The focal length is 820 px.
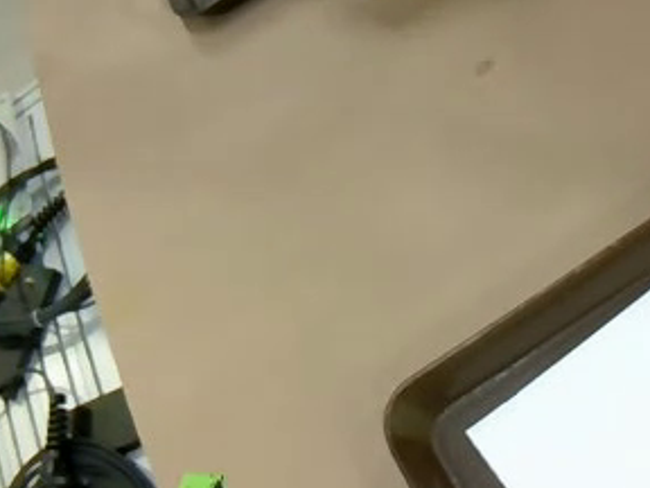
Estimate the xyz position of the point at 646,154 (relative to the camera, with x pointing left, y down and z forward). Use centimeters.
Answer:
(-21.3, -6.0, 51.3)

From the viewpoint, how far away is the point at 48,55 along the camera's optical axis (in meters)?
0.832

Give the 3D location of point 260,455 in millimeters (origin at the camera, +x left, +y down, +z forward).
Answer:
(45, 139, 529)

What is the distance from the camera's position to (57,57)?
824mm

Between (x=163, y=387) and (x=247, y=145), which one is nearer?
(x=163, y=387)

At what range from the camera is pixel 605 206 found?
0.507 metres

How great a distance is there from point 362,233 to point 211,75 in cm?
23.6

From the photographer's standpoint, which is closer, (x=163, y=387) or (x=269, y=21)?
(x=163, y=387)

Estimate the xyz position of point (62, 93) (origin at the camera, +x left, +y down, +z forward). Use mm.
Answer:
(269, -149, 791)

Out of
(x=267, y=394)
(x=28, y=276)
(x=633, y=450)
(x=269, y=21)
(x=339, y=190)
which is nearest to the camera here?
(x=633, y=450)

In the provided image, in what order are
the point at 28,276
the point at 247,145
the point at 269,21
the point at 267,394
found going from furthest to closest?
the point at 28,276 > the point at 269,21 > the point at 247,145 > the point at 267,394

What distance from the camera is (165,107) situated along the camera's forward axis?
718 mm

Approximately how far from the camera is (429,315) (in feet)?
1.722

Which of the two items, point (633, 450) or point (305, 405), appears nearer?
point (633, 450)

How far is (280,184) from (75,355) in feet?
1.131

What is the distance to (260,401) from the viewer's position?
0.547 meters

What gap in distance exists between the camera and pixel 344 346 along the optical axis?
1.773 ft

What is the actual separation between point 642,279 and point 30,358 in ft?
2.101

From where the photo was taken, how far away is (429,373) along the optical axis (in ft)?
1.561

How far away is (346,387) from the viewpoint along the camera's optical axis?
1.726 ft

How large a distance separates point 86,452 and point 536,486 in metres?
0.458

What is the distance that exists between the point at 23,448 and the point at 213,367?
13.31 inches

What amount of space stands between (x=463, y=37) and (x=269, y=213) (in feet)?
0.668
